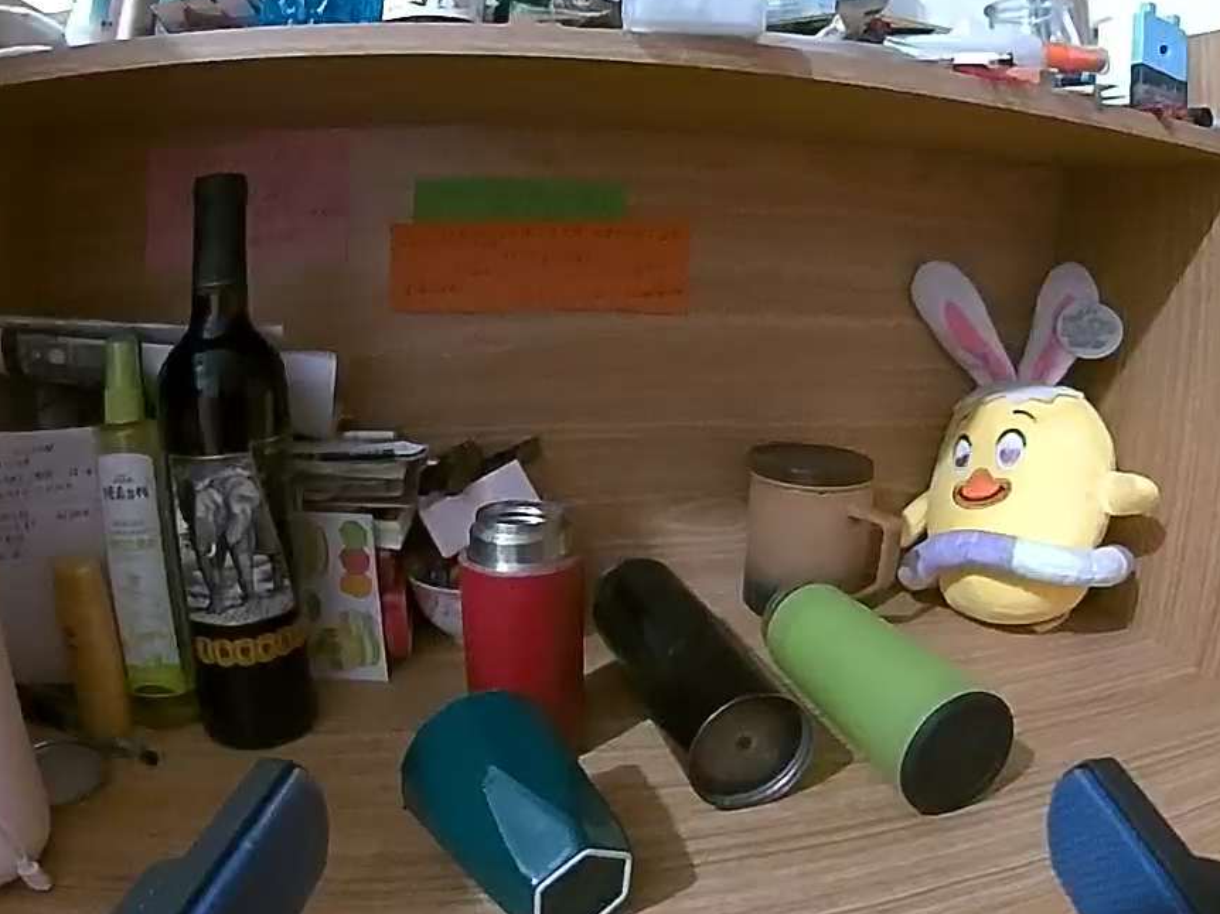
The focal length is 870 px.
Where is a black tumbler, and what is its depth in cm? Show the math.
Position in the image: (698, 682)
Edge pixels: (652, 723), (741, 644)
Size in the image = √((741 − 652)² + (723 − 644)²) = 119 px
True size ≈ 5.9 cm
Depth = focal length × true size ÷ size in the image = 870 × 5.9 ÷ 119 = 43.1 cm
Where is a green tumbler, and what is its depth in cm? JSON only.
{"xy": [883, 675], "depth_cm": 41.8}
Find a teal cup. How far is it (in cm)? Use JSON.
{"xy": [515, 814], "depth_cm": 30.2}
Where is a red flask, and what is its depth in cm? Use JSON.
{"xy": [524, 613], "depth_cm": 40.1}
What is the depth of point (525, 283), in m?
0.578
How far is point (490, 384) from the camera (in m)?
0.592
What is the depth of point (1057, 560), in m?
0.534
